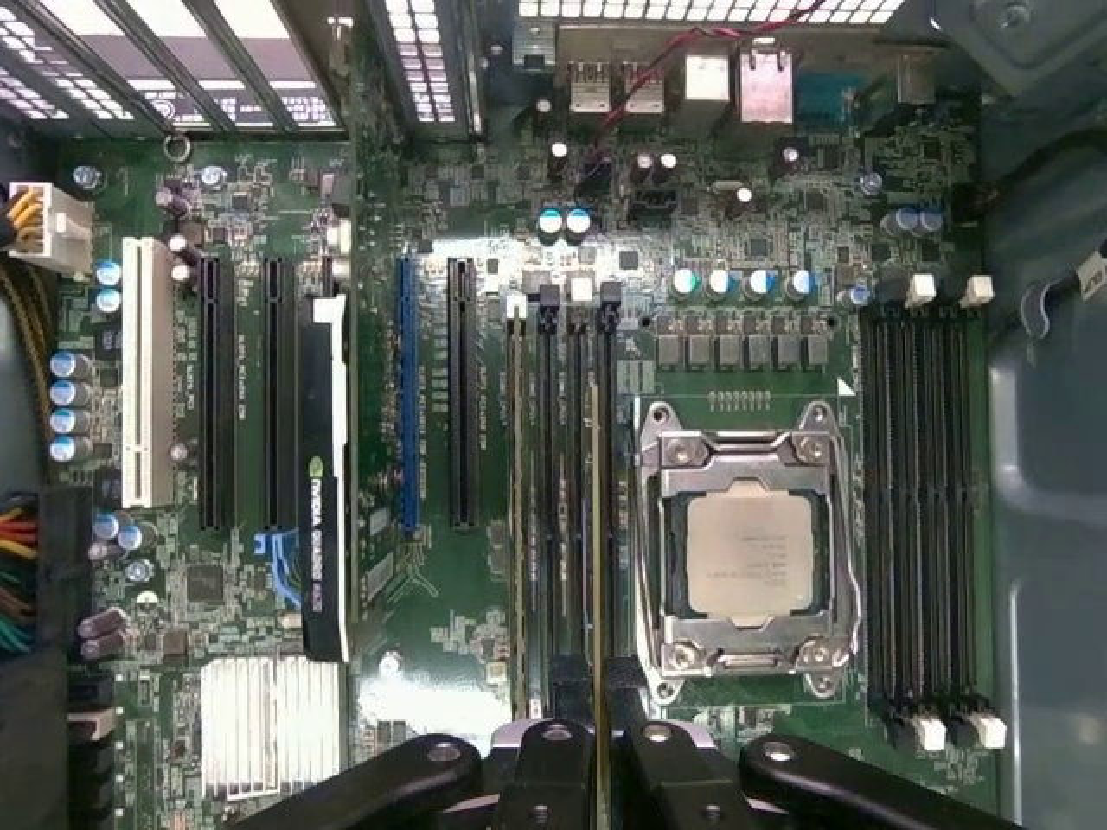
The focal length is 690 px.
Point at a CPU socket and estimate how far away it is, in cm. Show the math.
Location: (748, 550)
Edges: (740, 431), (750, 673)
Size in the image = √((750 − 740)² + (673 − 431)²) = 242 px
Physical size ≈ 8.2 cm
Distance = focal length × physical size / size in the image = 690 × 8.2 / 242 = 23.4 cm
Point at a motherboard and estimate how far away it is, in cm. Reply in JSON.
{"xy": [435, 208], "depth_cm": 23.5}
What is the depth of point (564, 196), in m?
0.238
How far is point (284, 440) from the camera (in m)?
0.227
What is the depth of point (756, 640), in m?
0.231
